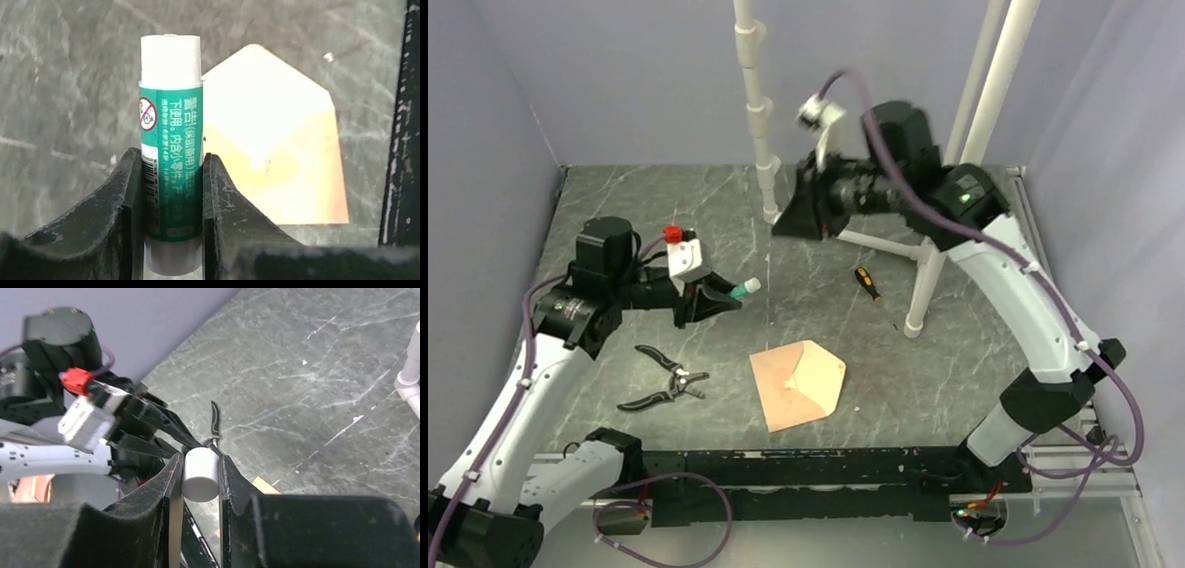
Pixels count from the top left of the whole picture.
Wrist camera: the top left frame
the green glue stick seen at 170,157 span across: 0.018 m
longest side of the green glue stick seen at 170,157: 0.060 m
